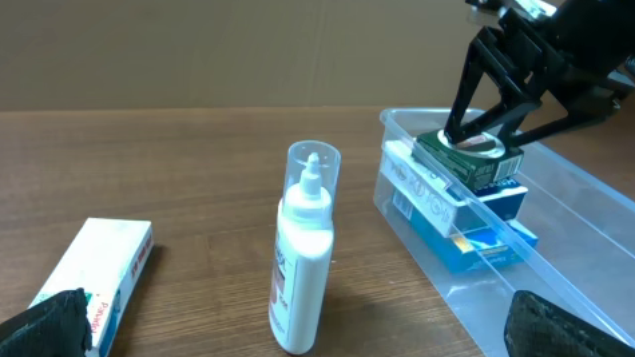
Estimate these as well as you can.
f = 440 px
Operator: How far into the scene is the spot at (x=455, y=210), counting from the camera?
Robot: Its depth is about 0.325 m.
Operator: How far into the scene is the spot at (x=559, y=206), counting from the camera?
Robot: Its depth is about 0.383 m.
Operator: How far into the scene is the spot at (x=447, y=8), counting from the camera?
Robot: Its depth is about 0.666 m.
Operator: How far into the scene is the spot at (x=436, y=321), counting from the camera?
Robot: Its depth is about 0.335 m.
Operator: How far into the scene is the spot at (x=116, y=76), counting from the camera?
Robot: Its depth is about 0.552 m.
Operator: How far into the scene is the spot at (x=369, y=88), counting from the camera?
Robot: Its depth is about 0.698 m.
